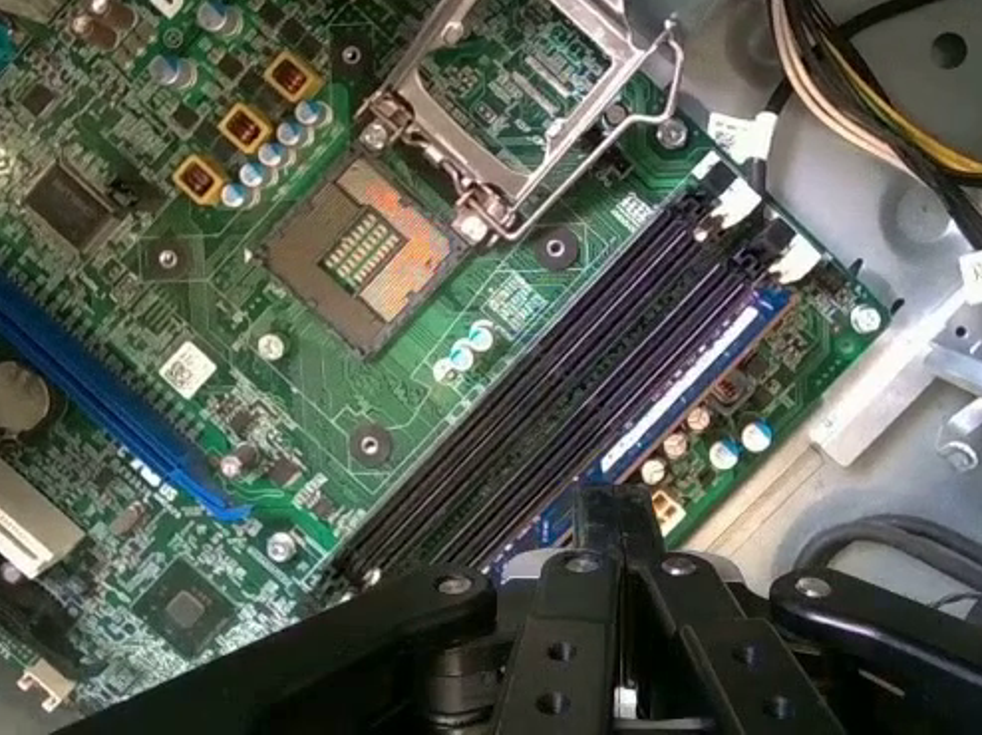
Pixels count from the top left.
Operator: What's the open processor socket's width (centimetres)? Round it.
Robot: ~4 centimetres.
